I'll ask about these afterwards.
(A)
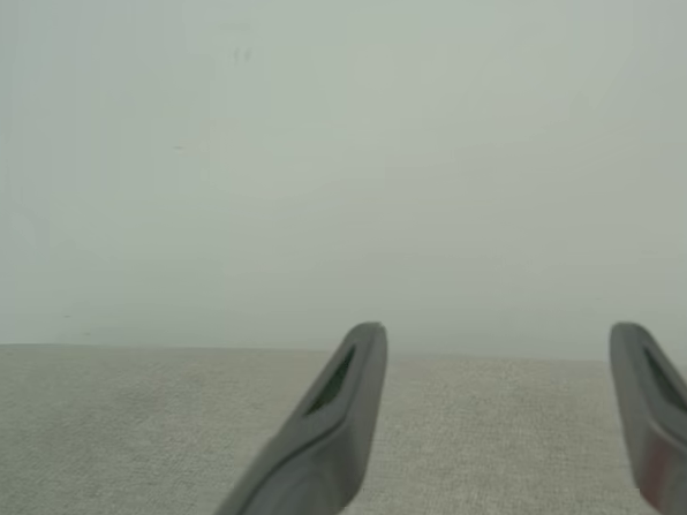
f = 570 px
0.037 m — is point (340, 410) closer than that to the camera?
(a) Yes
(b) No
(b)
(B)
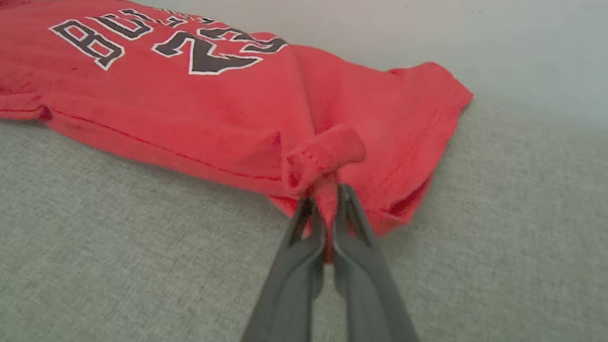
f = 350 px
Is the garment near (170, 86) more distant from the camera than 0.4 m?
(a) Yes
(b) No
(b)
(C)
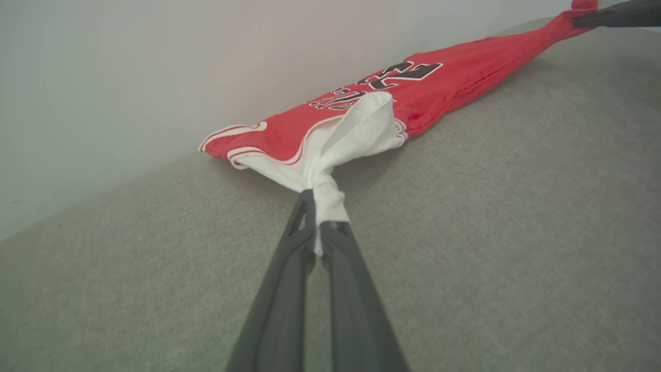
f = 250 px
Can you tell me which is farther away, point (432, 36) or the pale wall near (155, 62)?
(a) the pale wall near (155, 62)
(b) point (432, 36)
(b)
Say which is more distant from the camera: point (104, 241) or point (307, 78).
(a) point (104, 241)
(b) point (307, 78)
(b)
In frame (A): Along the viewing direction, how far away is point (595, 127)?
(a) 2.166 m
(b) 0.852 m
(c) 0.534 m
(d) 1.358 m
(c)
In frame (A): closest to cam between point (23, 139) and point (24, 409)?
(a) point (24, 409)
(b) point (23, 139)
(a)
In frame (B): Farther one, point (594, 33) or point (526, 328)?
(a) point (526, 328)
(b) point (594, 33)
(b)
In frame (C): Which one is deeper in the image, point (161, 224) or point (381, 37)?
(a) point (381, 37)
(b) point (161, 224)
(a)
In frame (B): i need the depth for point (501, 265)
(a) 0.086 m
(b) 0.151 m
(b)
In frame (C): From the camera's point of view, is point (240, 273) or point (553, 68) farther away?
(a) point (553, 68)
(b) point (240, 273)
(a)
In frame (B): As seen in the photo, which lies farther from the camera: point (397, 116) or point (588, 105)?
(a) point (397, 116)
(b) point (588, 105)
(b)
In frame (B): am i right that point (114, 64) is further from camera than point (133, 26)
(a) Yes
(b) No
(b)
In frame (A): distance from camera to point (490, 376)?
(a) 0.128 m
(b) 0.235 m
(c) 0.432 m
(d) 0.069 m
(c)
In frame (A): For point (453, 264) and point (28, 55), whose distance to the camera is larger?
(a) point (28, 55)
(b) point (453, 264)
(a)
